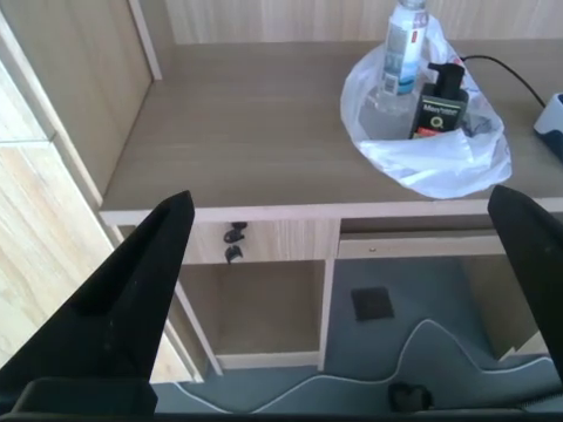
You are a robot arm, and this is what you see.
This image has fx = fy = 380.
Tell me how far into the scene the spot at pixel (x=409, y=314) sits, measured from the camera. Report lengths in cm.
I'd say 107.8 cm.
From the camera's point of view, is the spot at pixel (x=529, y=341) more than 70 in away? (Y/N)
N
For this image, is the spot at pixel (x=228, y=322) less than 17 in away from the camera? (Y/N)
N
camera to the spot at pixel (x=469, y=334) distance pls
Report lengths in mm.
Depth: 1040 mm.
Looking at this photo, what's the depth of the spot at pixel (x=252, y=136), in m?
Maybe 0.590 m.
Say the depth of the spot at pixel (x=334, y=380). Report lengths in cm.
I'd estimate 97.7 cm.
